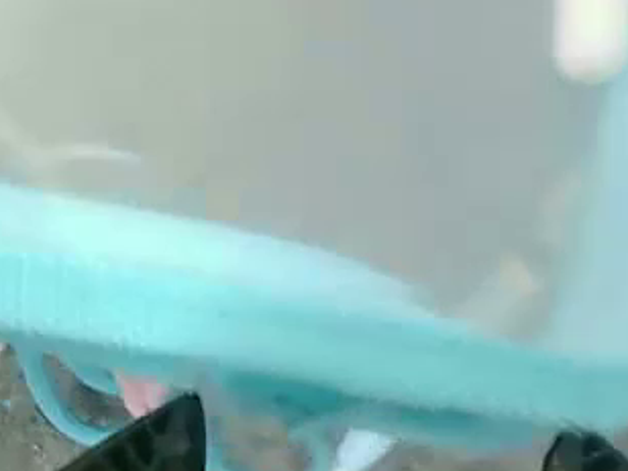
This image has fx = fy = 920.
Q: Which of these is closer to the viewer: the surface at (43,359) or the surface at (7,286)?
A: The surface at (7,286).
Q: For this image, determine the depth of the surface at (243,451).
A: 23.4 cm.
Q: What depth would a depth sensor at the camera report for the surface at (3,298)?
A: 11.9 cm.
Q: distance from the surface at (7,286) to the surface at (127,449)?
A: 2.7 cm.
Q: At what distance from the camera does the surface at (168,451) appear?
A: 11.3 cm.
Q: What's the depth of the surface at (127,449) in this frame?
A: 11.2 cm.
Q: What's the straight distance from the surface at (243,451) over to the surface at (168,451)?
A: 12.4 cm.
